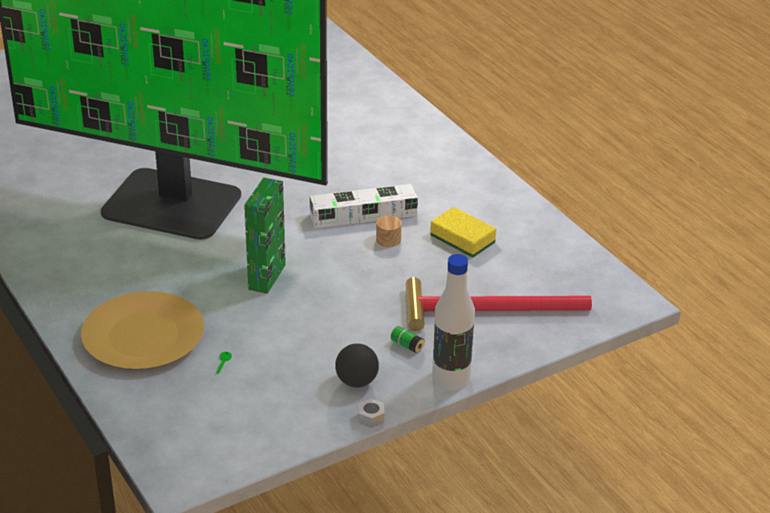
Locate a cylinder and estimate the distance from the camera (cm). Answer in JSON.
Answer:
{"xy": [388, 231], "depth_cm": 258.6}

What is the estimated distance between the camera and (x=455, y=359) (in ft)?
7.443

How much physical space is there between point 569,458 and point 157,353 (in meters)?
1.107

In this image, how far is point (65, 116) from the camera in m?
2.655

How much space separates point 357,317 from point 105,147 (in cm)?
70.6

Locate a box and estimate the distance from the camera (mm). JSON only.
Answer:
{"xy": [362, 205], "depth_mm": 2641}

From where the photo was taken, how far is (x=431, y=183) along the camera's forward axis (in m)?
2.769

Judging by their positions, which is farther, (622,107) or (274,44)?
(622,107)

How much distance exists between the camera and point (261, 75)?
2.467 metres

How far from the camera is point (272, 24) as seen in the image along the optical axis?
7.883 ft

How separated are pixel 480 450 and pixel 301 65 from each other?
1.071 m

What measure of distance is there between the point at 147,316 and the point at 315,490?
756mm

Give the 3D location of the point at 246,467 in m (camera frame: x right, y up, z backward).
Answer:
(-0.202, -0.308, -2.163)

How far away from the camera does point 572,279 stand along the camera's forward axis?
8.336 ft

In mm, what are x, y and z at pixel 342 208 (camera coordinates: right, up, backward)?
(-75, 86, -2634)

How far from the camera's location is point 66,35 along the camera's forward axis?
255.0cm

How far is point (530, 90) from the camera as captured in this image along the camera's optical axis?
4.356 m

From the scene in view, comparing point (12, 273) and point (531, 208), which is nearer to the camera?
point (12, 273)

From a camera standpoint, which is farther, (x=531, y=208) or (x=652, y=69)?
(x=652, y=69)
